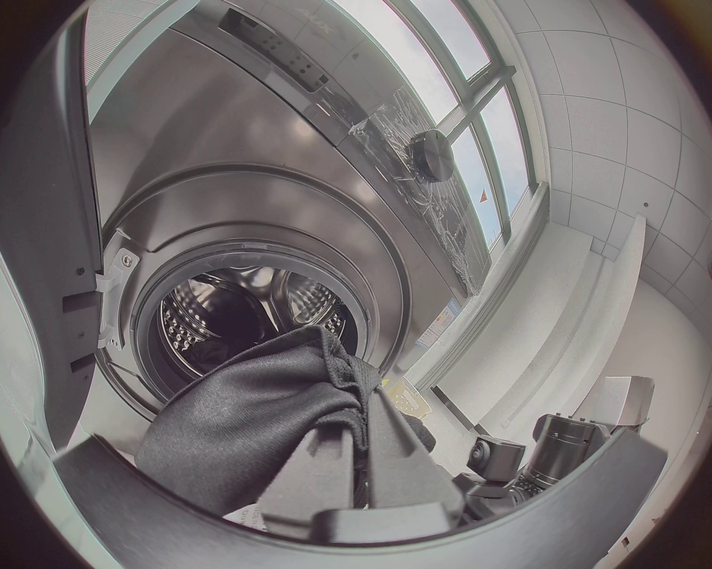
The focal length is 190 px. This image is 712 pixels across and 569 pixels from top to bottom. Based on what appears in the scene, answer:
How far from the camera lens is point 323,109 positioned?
125 millimetres

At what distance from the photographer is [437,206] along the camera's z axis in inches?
8.45

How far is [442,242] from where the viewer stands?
0.815 ft

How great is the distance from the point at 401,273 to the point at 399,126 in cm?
17.2

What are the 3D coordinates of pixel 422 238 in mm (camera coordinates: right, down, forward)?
(84, -58, 233)

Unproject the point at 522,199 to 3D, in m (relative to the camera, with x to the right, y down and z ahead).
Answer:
(2.018, -1.023, 1.757)

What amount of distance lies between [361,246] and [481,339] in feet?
8.207

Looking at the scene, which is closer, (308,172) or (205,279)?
(308,172)

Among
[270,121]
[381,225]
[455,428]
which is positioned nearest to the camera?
[270,121]

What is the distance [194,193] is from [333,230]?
13.2cm

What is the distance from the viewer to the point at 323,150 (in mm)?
145

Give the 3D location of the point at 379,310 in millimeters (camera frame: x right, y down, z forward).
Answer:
(33, 37, 271)

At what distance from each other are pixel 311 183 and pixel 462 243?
0.763ft

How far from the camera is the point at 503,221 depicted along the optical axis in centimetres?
171.9

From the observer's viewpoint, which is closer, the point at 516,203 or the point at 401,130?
the point at 401,130

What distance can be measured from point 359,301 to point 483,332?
97.39 inches

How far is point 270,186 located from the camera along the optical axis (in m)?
0.146

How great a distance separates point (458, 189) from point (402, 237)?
4.52 inches

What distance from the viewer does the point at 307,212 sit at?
0.171 meters

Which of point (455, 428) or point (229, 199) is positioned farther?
point (455, 428)

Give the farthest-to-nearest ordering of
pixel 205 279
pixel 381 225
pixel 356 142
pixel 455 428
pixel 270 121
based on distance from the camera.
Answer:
pixel 455 428 → pixel 205 279 → pixel 381 225 → pixel 356 142 → pixel 270 121

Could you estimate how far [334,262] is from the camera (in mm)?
209

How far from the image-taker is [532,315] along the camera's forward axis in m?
1.750
